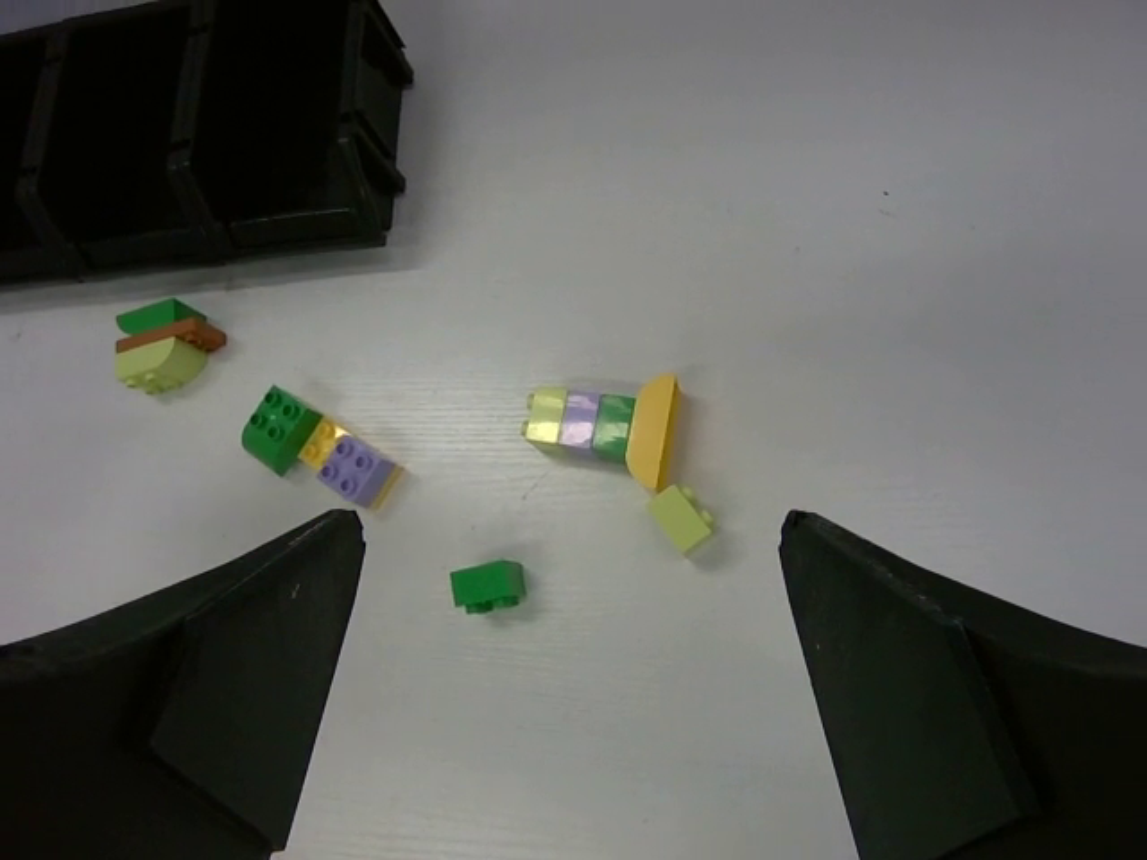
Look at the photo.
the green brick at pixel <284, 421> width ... 35 millimeters.
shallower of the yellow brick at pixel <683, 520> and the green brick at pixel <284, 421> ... The yellow brick.
